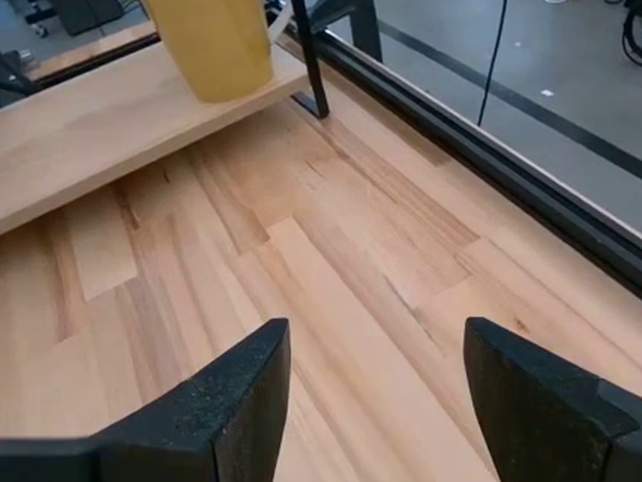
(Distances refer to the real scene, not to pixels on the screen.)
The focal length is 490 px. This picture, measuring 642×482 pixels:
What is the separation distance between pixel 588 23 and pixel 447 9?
657 mm

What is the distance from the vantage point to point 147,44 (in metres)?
0.598

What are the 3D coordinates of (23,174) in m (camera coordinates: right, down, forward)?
(-0.241, -0.053, 0.401)

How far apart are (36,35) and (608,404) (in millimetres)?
3662

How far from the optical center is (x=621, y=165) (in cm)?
144.8

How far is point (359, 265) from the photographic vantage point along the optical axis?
329 mm

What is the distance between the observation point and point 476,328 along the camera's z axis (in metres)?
0.099

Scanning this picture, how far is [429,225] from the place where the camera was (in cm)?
34.0

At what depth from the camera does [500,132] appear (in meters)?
1.664

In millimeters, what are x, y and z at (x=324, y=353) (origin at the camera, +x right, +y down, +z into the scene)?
(2, 66, 287)

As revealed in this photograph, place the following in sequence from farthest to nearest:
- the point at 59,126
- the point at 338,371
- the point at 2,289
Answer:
the point at 59,126 > the point at 2,289 > the point at 338,371

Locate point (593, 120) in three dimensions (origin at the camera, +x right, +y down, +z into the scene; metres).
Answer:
(0.921, -0.406, 1.616)

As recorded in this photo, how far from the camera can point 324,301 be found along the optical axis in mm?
313

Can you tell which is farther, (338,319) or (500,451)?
(338,319)

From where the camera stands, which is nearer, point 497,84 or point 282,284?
point 282,284

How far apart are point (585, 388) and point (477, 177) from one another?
31.3 centimetres

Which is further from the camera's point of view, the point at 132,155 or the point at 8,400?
the point at 132,155

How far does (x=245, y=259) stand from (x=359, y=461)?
0.544ft

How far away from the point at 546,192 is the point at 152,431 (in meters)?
0.315

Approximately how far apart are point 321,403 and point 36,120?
0.383m

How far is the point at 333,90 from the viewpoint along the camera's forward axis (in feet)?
1.606

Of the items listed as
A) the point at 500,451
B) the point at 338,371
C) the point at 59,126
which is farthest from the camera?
the point at 59,126

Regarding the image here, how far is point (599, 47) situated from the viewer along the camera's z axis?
1.928 metres
